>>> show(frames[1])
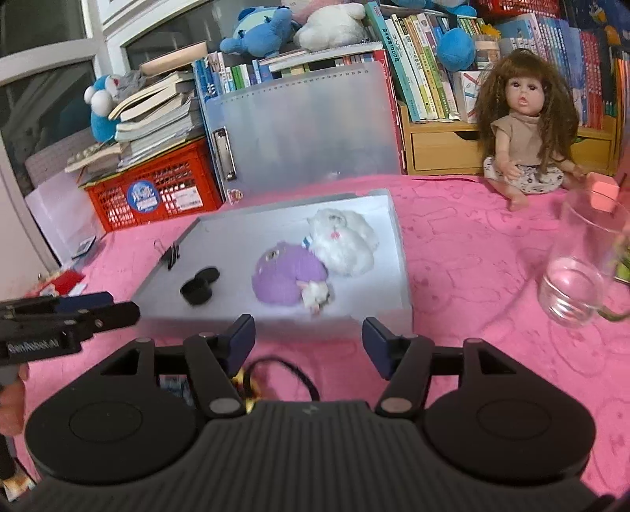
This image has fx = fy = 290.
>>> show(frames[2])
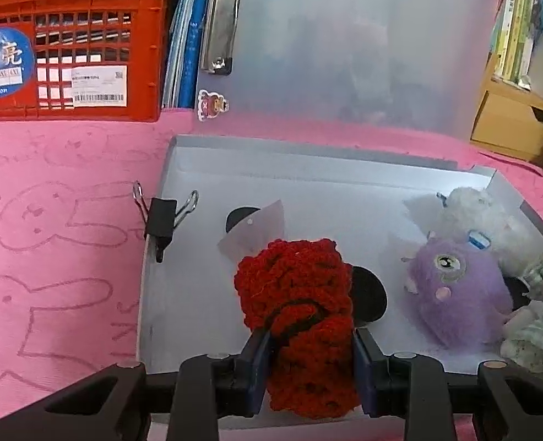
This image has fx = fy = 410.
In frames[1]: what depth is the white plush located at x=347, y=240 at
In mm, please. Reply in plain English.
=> 275 millimeters.
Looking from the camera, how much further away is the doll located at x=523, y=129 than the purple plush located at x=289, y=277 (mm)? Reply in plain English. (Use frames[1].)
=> The doll located at x=523, y=129 is farther by 54 millimeters.
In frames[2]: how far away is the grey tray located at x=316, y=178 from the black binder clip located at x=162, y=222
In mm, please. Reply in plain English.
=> I get 148 millimeters.
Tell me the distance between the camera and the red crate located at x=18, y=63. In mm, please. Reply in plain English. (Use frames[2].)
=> 339 millimeters.
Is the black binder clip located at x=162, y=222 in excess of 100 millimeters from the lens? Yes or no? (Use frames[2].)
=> yes
